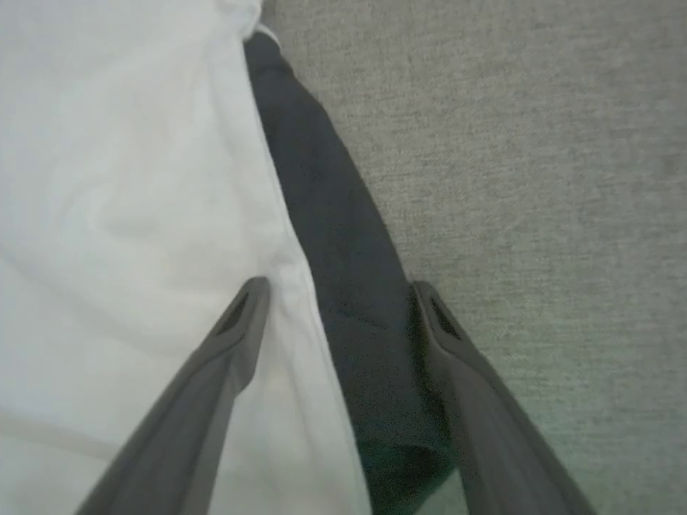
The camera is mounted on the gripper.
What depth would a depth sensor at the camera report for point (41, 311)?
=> 11.7 cm
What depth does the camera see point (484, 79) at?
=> 10.8 cm
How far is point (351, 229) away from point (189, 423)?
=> 6.5 cm
